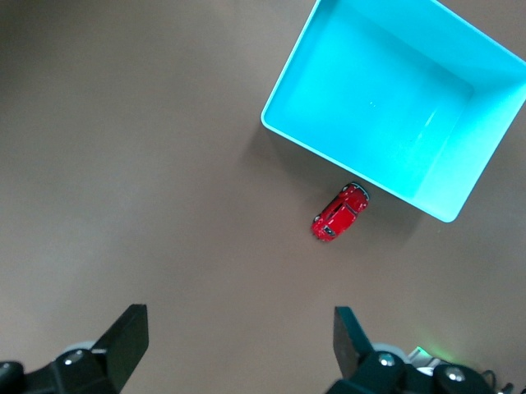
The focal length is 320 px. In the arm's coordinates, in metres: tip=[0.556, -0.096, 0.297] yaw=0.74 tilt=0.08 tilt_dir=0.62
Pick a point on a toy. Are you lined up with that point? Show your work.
Toy: pixel (337, 217)
Spot straight below the gripper: (238, 214)
Gap right in the image ~ 0.130 m
Gap up in the image ~ -0.001 m
Image right, in the arm's axes = (cos(yaw), sin(yaw)) = (cos(0.74), sin(0.74)) = (0.738, 0.674)
Image up, in the arm's axes = (-sin(yaw), cos(yaw)) = (-0.674, 0.738)
Move = gap right * image right + gap up * image up = 0.130 * (0.738, 0.674) + (-0.001) * (-0.674, 0.738) = (0.097, 0.087) m
Target = tip + move = (0.556, -0.096) + (0.097, 0.087) = (0.653, -0.009) m
Distance to move = sqrt(0.097**2 + 0.087**2) = 0.130 m
Lined up (within 0.02 m)? 0.130 >= 0.02, so no
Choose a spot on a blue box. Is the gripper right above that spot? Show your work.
Blue box: pixel (391, 88)
Spot straight below the gripper: (238, 214)
Gap right in the image ~ 0.222 m
Gap up in the image ~ 0.176 m
Image right, in the arm's axes = (cos(yaw), sin(yaw)) = (cos(0.74), sin(0.74)) = (0.738, 0.674)
Image up, in the arm's axes = (-sin(yaw), cos(yaw)) = (-0.674, 0.738)
Move = gap right * image right + gap up * image up = 0.222 * (0.738, 0.674) + 0.176 * (-0.674, 0.738) = (0.045, 0.280) m
Target = tip + move = (0.556, -0.096) + (0.045, 0.280) = (0.601, 0.184) m
Distance to move = sqrt(0.045**2 + 0.280**2) = 0.284 m
Lined up (within 0.02 m)? 0.284 >= 0.02, so no
